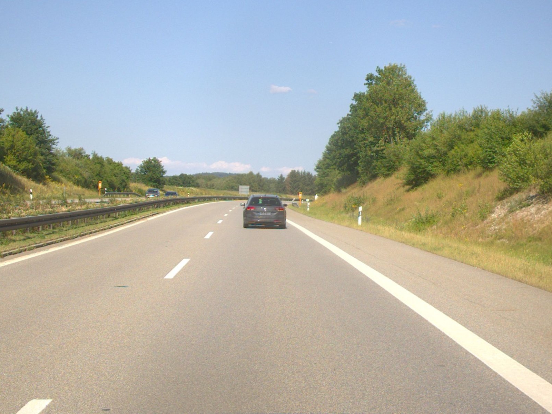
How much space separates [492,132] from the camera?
2550 inches

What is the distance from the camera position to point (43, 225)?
116ft

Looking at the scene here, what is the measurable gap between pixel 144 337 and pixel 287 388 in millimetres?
3390

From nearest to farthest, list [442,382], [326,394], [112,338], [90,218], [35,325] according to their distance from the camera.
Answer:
[326,394], [442,382], [112,338], [35,325], [90,218]

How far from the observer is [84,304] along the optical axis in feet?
51.2

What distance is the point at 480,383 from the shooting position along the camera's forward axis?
369 inches

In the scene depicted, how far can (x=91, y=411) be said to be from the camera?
324 inches

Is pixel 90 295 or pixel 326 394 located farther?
pixel 90 295

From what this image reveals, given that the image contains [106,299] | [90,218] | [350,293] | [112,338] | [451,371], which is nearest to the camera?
[451,371]

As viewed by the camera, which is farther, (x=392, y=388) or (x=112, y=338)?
(x=112, y=338)

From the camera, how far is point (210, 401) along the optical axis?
28.1 ft

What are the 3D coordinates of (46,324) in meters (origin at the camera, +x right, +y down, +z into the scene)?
(-2.60, 1.31, 13.36)

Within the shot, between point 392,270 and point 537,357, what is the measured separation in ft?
39.2

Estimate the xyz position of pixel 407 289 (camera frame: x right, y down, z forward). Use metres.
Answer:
(2.08, 1.29, 18.70)

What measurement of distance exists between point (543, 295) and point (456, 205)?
142 ft

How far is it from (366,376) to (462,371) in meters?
0.87

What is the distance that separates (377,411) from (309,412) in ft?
1.59

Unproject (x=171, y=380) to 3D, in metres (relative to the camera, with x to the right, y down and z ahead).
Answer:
(-0.84, 1.38, 9.51)

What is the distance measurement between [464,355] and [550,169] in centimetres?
3366

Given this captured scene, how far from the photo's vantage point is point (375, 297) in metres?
16.9

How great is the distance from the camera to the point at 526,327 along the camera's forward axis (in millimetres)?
13300

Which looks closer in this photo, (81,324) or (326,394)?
(326,394)

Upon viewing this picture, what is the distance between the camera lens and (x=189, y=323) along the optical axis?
44.6 feet
